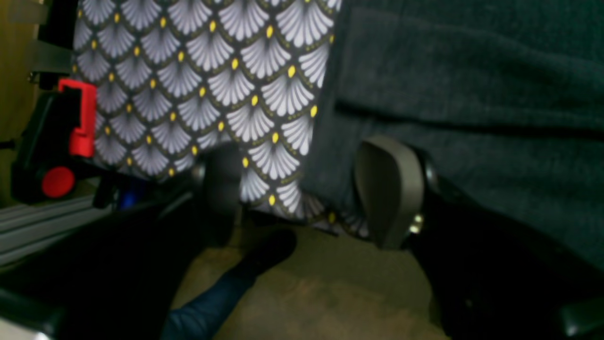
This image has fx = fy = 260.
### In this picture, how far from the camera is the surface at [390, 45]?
about 0.134m

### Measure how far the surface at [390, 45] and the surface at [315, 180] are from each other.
about 0.082m

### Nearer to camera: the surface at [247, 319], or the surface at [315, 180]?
the surface at [315, 180]

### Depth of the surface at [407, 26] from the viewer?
about 0.130m

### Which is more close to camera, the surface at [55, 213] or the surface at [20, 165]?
the surface at [20, 165]

